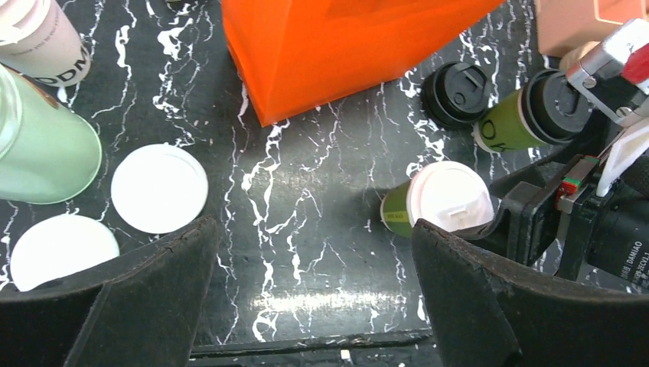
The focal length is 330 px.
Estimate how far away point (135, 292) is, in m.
0.08
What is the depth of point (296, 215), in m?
0.40
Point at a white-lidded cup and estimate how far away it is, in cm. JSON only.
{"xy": [44, 51], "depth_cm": 29.5}
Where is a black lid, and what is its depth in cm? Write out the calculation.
Pixel: (456, 91)
Edges: (422, 95), (488, 95)
Apparent span = 488 − 422 = 66 px
True span ≈ 8.7 cm
Distance from the camera = focal length × true span / apparent span = 330 × 8.7 / 66 = 43.5 cm
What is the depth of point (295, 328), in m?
0.39
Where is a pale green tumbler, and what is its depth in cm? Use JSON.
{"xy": [50, 147], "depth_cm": 27.9}
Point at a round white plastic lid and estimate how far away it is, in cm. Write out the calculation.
Pixel: (158, 186)
Edges: (126, 221), (191, 156)
Apparent span = √((191 − 126)² + (221 − 156)²) = 92 px
True span ≈ 9.3 cm
Distance from the camera = focal length × true span / apparent span = 330 × 9.3 / 92 = 33.4 cm
